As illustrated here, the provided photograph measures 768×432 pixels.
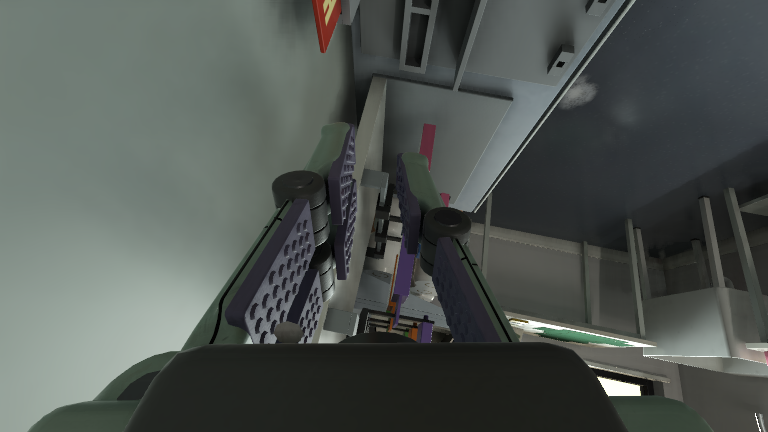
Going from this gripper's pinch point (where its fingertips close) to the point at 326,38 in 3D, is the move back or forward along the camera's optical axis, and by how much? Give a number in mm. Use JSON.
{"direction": "forward", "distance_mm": 104}

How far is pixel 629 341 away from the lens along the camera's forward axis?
1.84 m

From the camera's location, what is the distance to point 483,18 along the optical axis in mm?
346

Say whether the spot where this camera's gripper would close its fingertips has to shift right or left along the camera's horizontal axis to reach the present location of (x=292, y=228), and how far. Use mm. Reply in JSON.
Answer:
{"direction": "left", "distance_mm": 18}

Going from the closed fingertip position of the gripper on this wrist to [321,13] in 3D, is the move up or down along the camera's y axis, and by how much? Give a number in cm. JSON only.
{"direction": "up", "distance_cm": 12.7}

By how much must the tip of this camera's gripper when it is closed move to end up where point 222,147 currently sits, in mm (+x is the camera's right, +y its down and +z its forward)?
(-92, -30, 56)

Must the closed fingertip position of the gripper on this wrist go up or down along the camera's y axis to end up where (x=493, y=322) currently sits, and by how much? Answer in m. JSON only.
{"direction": "down", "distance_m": 0.034}

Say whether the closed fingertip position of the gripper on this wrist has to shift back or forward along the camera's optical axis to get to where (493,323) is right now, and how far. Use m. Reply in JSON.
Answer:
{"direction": "back", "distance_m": 0.063}

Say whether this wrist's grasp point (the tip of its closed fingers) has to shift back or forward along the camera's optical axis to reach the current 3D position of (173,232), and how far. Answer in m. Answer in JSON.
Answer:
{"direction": "forward", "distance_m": 0.028}

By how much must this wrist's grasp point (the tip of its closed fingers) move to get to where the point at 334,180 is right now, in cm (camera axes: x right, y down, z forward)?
(-1.2, 0.0, -3.7)

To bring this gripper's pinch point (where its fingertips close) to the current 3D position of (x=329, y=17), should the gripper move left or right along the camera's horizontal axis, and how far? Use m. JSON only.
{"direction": "left", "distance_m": 0.037}

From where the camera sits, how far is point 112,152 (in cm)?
11.9

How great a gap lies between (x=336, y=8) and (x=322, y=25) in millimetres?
36

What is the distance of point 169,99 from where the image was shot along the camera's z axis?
0.464 ft

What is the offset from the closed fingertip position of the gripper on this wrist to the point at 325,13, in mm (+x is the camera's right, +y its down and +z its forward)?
(-38, -132, 92)

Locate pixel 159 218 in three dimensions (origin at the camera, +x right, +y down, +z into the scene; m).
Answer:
(-0.105, 0.001, 0.149)

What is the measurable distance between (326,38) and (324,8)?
20mm

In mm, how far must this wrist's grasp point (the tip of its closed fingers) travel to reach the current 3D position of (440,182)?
557

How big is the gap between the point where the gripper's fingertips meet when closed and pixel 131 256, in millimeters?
110
